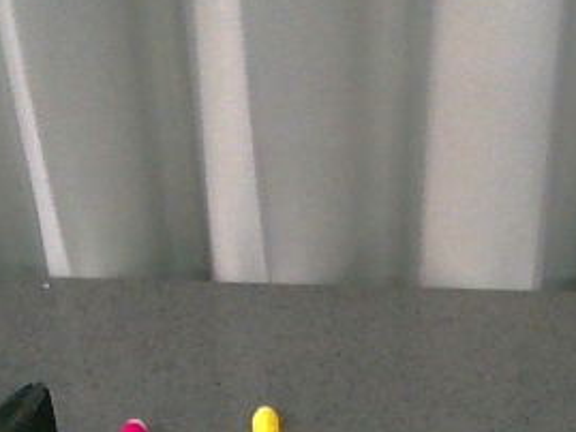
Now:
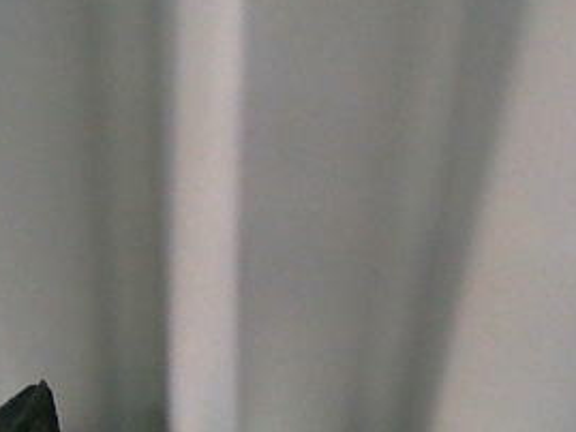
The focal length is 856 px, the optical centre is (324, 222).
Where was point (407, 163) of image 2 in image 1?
[377, 18]
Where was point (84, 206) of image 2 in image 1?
[131, 78]
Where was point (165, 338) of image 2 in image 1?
[203, 185]
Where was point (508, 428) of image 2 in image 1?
[480, 231]
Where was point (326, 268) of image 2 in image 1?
[322, 106]
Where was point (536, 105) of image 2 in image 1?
out of view
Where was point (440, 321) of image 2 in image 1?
[417, 149]
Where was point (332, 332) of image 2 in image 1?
[333, 163]
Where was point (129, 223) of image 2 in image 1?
[167, 92]
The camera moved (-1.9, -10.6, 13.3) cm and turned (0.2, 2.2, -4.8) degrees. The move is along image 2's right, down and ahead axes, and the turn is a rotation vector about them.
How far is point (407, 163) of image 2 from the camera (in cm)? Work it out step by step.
Same point in image 1: (377, 18)
Lens distortion: small
Corrected for the turn = (377, 18) rotated by (-0.2, -2.2, 4.8) degrees = (361, 25)
Disparity in y = 25 − 163 = -138 px
Pixels from centre = 25 − 222 = -197 px
Depth = (focal length × move down − pixels from centre × move ahead) ÷ disparity = (856 × (-10.6) − (-197) × 13.3) ÷ (-138) = (-9073.6 − (-2620.1)) ÷ (-138) = -6453.5 ÷ (-138) = 46.8 cm
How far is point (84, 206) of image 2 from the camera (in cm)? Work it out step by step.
Same point in image 1: (131, 78)
Lens distortion: small
Corrected for the turn = (131, 78) rotated by (-0.2, -2.2, 4.8) degrees = (109, 63)
Disparity in y = 63 − 206 = -143 px
Pixels from centre = 63 − 222 = -159 px
Depth = (focal length × move down − pixels from centre × move ahead) ÷ disparity = (856 × (-10.6) − (-159) × 13.3) ÷ (-143) = (-9073.6 − (-2114.7)) ÷ (-143) = -6958.9 ÷ (-143) = 48.7 cm
